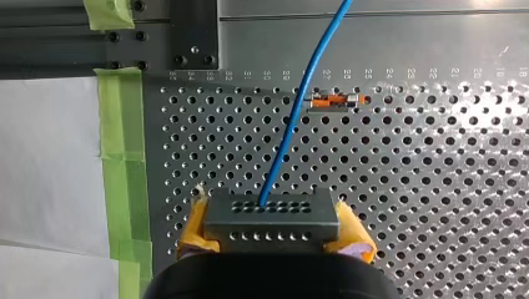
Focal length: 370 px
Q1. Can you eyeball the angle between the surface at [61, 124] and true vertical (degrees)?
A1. 89°

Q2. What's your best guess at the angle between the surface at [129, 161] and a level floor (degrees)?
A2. 0°

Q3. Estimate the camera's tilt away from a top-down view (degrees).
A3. 11°

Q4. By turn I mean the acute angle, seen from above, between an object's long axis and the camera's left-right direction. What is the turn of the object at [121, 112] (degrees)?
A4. 90°

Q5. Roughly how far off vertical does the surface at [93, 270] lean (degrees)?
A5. 87°

